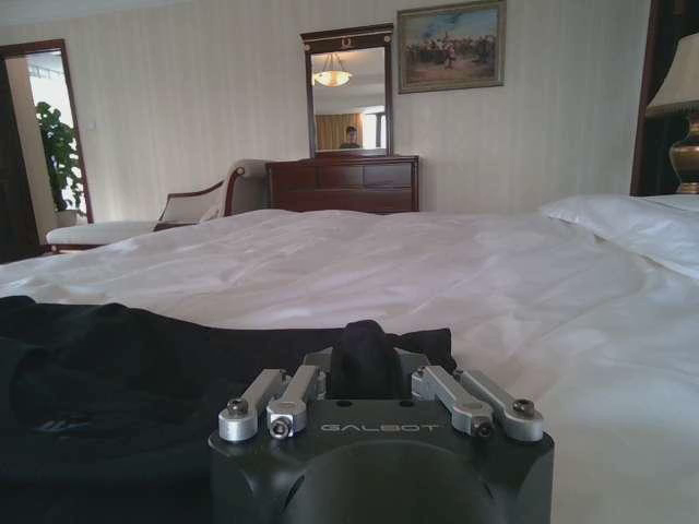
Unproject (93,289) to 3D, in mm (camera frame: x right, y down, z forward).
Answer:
(-369, 36, 623)

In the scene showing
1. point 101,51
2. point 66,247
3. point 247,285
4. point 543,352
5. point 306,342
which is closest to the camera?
point 543,352

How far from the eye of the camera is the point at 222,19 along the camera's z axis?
3580mm

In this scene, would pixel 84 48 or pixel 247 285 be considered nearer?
pixel 247 285

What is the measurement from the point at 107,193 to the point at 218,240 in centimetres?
373.9

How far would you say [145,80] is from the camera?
3.84 m

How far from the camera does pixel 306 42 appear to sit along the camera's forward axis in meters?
3.40

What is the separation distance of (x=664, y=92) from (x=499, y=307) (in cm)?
210.6

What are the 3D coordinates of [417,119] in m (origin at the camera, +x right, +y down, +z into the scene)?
(0.585, -1.171, 3.420)

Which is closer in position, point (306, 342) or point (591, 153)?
point (306, 342)

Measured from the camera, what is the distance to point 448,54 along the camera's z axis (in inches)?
128.41

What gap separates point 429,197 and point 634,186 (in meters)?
1.47

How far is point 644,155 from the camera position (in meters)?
3.01

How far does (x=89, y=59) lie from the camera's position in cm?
391.5

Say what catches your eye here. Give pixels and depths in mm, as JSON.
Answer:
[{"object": "T-shirt", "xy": [121, 361], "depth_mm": 352}]

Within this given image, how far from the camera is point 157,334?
0.41 meters

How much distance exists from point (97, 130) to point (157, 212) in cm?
96.7

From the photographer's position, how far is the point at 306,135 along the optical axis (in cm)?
364.1
